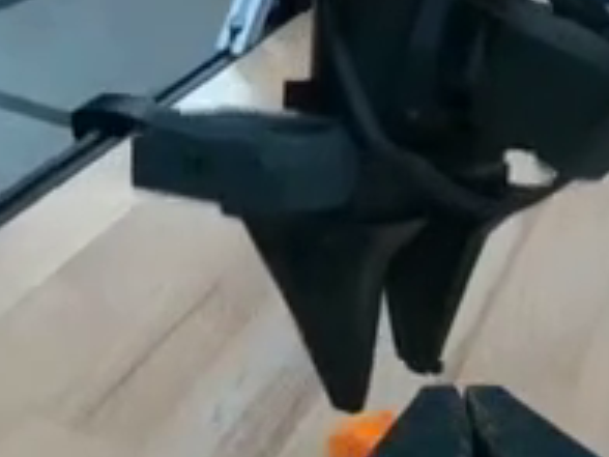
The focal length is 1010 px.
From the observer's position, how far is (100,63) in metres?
2.625

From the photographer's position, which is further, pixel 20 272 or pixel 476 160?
pixel 20 272

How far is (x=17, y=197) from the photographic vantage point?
0.517 meters

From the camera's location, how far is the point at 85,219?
19.81 inches

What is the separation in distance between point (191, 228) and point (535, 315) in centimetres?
17.4

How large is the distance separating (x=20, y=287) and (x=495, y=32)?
260 millimetres

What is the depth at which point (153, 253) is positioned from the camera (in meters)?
0.483

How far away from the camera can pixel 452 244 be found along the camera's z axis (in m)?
0.338

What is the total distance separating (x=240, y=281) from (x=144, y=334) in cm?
5.8

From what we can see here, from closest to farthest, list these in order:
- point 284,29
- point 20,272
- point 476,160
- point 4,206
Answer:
1. point 476,160
2. point 20,272
3. point 4,206
4. point 284,29

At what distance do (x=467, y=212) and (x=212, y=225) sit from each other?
20.7cm

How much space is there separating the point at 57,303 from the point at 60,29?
2467 mm

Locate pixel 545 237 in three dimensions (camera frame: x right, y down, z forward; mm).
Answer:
(126, 5, 518)

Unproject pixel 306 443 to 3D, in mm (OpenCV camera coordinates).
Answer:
(1, 82, 381)

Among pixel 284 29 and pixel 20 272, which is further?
pixel 284 29

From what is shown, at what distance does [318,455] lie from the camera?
375 millimetres

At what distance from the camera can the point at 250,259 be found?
48.3cm

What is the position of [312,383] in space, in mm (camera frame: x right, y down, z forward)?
(3, 63, 409)

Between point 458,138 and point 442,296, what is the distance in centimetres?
6.6

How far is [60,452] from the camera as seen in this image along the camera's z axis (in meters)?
0.369

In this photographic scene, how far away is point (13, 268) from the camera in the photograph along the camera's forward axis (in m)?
0.463

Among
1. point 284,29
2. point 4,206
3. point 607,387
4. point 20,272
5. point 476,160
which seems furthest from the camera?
point 284,29

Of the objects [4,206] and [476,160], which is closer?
[476,160]
